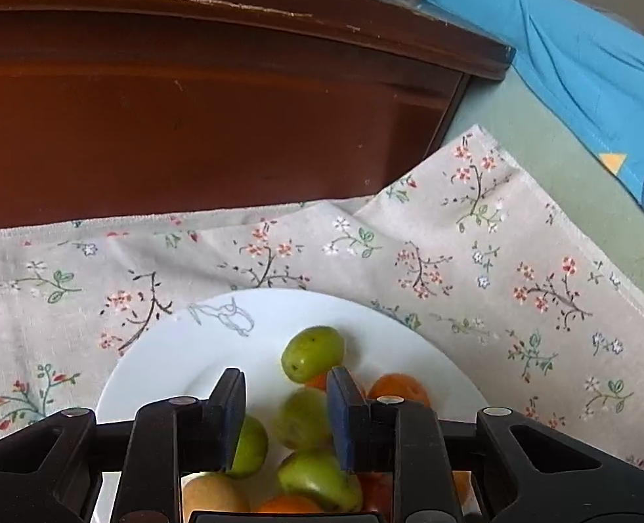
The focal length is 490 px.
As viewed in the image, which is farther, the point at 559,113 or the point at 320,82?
the point at 559,113

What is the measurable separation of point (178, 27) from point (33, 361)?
17.2cm

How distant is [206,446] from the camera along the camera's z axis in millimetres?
102

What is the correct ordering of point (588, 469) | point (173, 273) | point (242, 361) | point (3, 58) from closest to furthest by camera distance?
point (588, 469) → point (3, 58) → point (242, 361) → point (173, 273)

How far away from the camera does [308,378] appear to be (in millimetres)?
223

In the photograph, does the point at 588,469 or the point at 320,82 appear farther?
the point at 320,82

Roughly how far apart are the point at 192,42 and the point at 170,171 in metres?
0.080

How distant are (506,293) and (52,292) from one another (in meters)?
0.294

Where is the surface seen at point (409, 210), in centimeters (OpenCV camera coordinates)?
(6.7, -3.9, 37.0)

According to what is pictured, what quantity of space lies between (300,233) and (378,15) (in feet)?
0.501

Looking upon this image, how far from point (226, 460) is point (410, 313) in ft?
0.717

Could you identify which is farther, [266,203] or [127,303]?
[266,203]

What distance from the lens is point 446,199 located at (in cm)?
34.9

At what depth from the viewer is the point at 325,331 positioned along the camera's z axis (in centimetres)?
23.5

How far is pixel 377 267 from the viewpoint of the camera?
33.2 centimetres

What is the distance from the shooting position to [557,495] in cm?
6.3

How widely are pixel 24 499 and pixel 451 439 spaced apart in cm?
8.3

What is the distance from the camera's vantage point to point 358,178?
1.172 feet

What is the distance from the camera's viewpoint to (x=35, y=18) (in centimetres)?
16.6

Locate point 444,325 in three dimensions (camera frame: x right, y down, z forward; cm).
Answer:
(8.0, 4.1, 30.9)

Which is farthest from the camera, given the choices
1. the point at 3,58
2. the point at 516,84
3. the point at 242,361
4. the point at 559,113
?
the point at 516,84

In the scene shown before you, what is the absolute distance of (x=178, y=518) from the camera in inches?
2.46

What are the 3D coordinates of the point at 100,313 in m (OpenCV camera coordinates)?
(-0.109, 0.026, 0.224)
